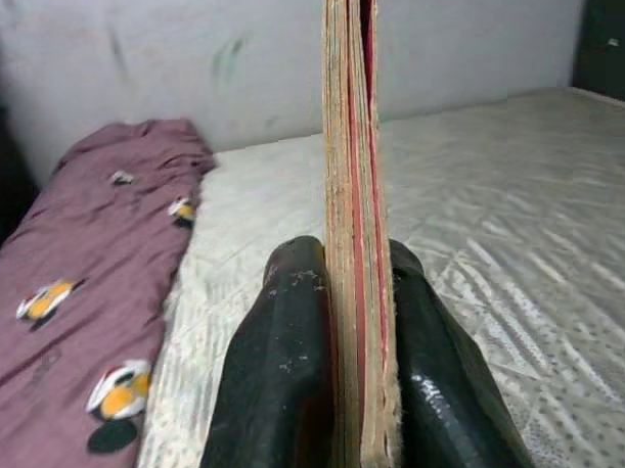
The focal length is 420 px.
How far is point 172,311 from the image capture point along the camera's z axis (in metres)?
0.701

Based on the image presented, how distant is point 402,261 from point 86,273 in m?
0.849

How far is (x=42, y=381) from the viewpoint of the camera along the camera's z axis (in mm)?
578

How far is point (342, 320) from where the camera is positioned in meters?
0.074

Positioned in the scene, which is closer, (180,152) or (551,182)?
(551,182)

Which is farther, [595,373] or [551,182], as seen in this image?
[551,182]

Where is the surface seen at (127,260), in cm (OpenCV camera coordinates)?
(-36.1, 5.1, 80.8)

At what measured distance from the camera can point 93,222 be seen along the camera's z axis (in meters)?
0.964

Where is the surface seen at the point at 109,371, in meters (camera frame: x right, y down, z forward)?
(-0.279, 0.189, 0.571)

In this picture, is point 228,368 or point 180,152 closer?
point 228,368

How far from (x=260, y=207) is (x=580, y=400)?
70.0 cm

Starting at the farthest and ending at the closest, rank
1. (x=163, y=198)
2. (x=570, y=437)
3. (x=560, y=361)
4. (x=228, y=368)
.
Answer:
(x=163, y=198)
(x=560, y=361)
(x=570, y=437)
(x=228, y=368)

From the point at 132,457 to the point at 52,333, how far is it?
298mm

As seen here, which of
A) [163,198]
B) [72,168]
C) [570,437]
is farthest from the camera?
[72,168]

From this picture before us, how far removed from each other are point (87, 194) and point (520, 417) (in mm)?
1034

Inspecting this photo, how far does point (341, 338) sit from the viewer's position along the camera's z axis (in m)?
0.074

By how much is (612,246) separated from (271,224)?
615 mm

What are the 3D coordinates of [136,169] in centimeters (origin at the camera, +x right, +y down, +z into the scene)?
(-47.9, -17.7, 112.6)

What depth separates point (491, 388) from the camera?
0.212 ft

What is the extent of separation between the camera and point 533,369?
19.65 inches

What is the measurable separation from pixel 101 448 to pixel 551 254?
2.273 ft

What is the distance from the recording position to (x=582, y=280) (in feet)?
2.003

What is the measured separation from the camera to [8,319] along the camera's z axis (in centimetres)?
72.2
